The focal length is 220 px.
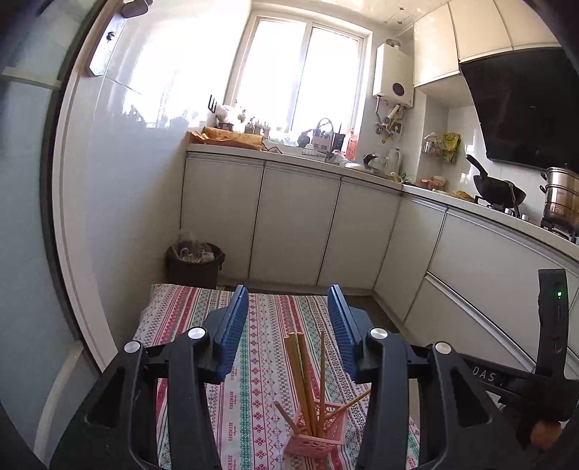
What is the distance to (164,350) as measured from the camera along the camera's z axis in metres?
0.069

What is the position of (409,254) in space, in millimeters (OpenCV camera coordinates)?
(639, 96, 1073)

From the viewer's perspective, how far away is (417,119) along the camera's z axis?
134.6 cm

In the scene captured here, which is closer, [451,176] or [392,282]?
[392,282]

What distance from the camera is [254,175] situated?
104.9cm

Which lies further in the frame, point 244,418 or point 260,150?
point 260,150

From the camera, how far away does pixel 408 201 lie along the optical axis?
1118 millimetres

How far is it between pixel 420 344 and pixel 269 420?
2.924 feet

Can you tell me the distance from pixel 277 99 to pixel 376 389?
6.119ft

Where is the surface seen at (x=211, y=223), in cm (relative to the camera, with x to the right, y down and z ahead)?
(-39.9, -6.7, 109.3)

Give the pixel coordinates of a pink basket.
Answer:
(315, 439)

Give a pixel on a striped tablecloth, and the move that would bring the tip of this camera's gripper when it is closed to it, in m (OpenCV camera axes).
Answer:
(253, 398), offset (-0.069, 0.279, 0.216)

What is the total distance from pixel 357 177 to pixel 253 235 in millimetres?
629

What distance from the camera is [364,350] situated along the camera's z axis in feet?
0.237

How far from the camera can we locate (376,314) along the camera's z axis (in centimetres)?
121.5

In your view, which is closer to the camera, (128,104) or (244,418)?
(244,418)

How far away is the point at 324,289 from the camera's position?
1.323 m

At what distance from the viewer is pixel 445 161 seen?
1328 mm

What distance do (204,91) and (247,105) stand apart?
2.031ft
